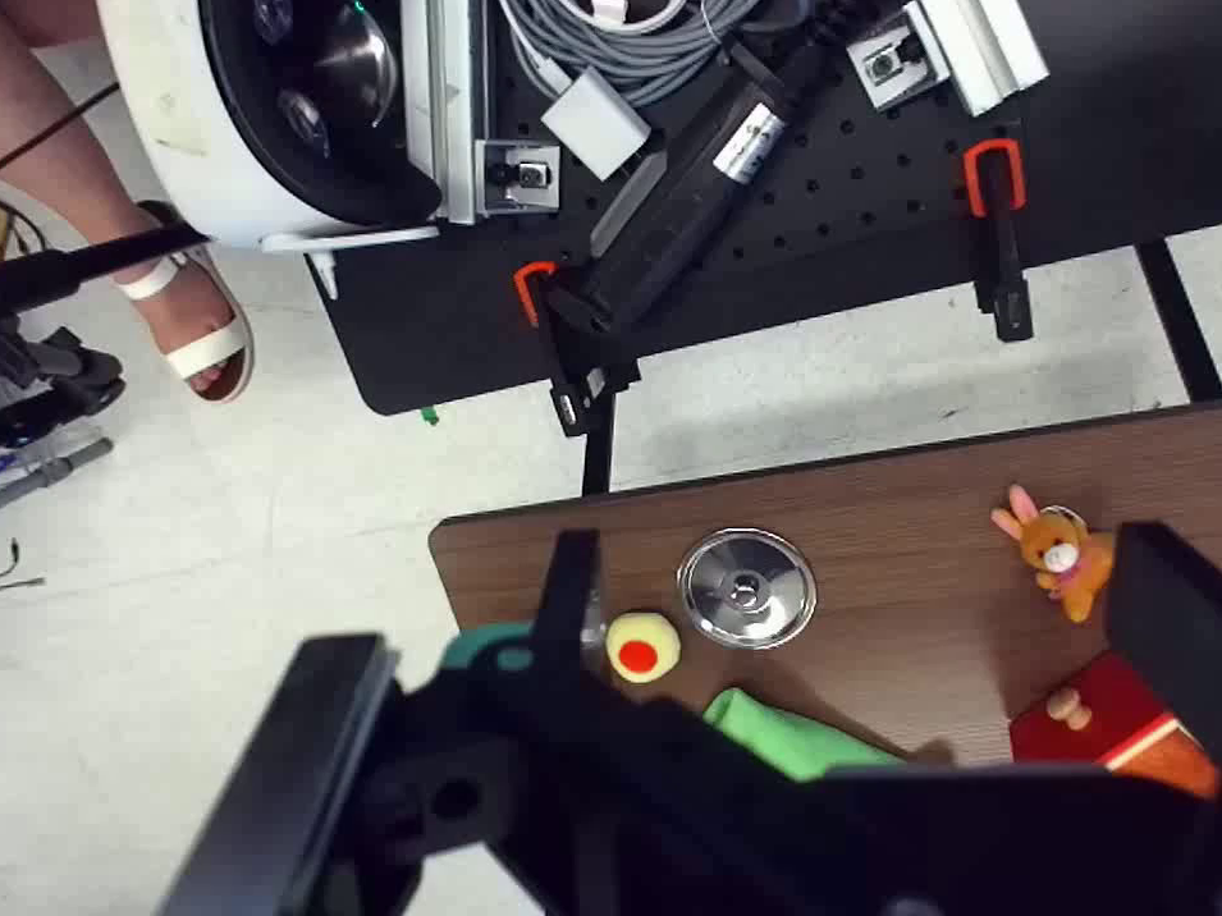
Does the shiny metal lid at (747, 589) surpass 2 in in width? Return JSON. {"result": true}
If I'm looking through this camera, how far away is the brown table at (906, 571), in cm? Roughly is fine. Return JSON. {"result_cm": 64}
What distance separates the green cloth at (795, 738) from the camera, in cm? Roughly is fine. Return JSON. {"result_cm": 67}
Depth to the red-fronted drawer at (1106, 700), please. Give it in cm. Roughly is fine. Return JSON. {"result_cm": 59}
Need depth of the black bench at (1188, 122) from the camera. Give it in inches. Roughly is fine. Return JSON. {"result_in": 20}
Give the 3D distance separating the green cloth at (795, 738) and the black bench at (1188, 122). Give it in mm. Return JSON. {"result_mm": 459}
